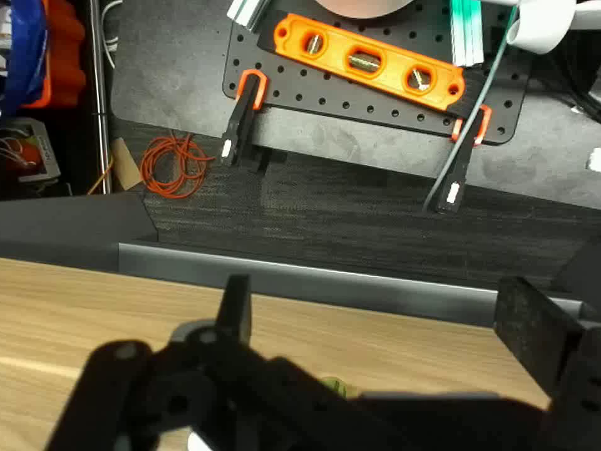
Query: Tell me how far into the scene the point at (15, 314) sits, measured from the camera. I need it in m. Use a full sentence.
Result: The point at (15, 314) has a depth from the camera of 0.55 m.
Query: Next, the distance between the point at (208, 198) and the point at (15, 314). I need it in m. Use a full sentence.
Result: Going straight from the point at (208, 198) to the point at (15, 314) covers 1.11 m.
Query: camera to the point at (193, 191) distance pls
I need it in m. Use a full sentence.
Result: The point at (193, 191) has a depth from the camera of 1.65 m.
Query: Depth ordering question: the point at (73, 424) in front of the point at (41, 70) relative to the camera? (yes/no)
Result: Yes.
Query: Distance of the point at (41, 70) relative to the point at (73, 424) in m? Use a full sentence.
Result: The actual distance between the point at (73, 424) and the point at (41, 70) is close to 1.52 m.
